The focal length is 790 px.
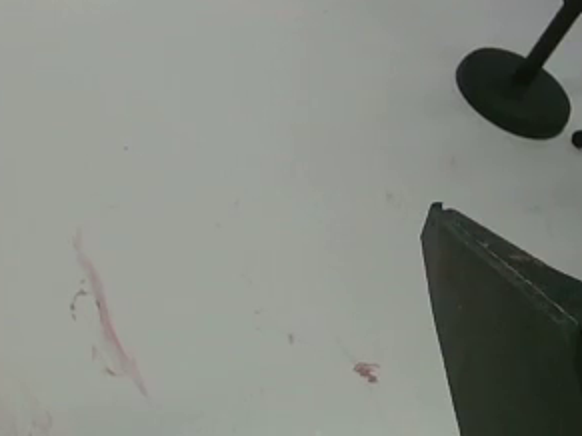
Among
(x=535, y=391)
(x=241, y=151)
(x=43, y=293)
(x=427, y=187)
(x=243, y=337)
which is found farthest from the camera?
(x=427, y=187)

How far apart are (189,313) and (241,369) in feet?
0.148

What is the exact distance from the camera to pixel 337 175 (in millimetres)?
591

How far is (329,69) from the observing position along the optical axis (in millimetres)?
671

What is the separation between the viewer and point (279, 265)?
0.518 m

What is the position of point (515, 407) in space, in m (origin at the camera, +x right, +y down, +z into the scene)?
(0.030, 0.025, 0.110)

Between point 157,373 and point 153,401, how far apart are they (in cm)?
1.7

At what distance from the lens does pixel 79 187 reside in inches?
19.72

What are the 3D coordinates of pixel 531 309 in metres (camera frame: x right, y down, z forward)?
(0.030, 0.011, 0.102)

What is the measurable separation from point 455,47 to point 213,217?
359mm

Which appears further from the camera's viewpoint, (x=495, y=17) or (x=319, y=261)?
(x=495, y=17)

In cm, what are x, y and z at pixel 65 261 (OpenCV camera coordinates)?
(-13.5, 2.5, 46.4)

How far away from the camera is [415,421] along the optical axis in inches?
18.94

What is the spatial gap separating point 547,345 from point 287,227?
445 millimetres

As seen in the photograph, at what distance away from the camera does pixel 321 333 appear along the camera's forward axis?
496 mm

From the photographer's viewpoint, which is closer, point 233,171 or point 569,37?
point 233,171

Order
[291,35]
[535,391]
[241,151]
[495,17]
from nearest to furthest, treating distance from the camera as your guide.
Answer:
1. [535,391]
2. [241,151]
3. [291,35]
4. [495,17]

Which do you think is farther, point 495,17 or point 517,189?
point 495,17

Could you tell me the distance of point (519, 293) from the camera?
0.349 ft

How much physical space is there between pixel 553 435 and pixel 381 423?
1.265 feet

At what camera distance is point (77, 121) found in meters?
0.535

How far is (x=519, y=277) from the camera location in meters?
0.111

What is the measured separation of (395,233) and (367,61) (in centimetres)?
19.6
